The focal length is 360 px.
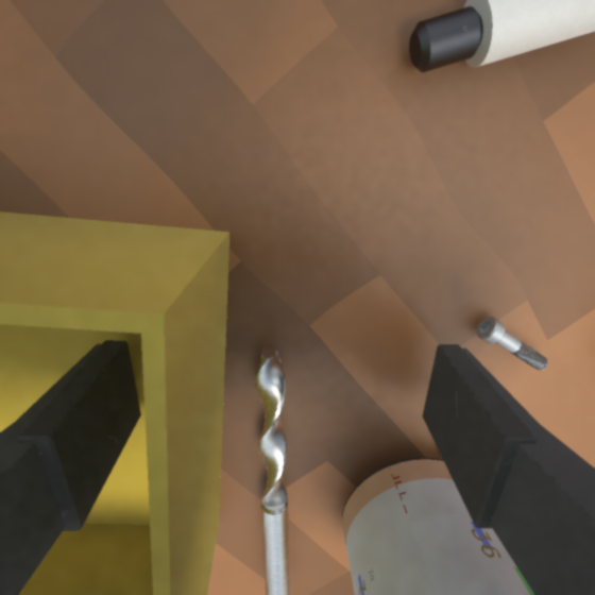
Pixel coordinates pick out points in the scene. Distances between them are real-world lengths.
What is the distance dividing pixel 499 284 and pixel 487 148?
0.040m

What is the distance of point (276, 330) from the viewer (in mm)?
111

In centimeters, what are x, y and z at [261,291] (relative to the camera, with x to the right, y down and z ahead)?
(-1.1, -0.2, 10.7)

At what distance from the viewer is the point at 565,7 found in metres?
0.076

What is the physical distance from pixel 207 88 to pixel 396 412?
11.2 centimetres

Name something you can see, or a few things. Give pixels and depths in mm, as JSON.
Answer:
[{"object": "plug", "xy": [496, 31], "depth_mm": 76}, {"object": "bolt", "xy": [497, 334], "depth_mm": 107}]

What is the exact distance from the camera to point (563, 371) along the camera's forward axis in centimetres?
12.2

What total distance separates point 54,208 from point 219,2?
2.59 inches

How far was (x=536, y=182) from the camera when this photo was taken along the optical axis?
0.330 feet

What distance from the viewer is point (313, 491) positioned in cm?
13.3

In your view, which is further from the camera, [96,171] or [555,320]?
[555,320]

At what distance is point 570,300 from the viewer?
11.3 cm

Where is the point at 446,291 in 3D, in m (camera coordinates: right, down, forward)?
(0.045, -0.002, 0.110)

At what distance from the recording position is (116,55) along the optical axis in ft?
0.281

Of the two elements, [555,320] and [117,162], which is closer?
[117,162]

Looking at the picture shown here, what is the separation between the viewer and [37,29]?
0.083m

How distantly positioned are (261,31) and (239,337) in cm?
8.0
